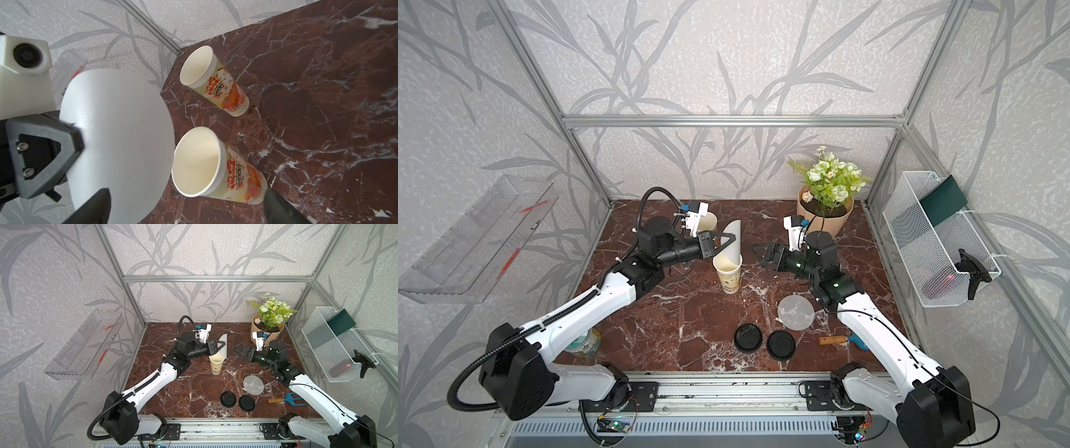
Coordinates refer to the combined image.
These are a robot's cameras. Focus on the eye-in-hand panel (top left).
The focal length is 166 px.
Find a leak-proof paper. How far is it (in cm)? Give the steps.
Location: (118, 144)
Edges: (80, 155), (174, 143)
Size in pixels = √((174 - 80)² + (155 - 143)²) = 95 px
Real size ≈ 7.1 cm
Depth = focal length · real size / size in pixels = 166 · 7.1 / 95 = 12.4 cm
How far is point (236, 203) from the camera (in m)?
0.33
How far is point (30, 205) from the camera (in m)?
0.59
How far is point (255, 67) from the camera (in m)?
0.45
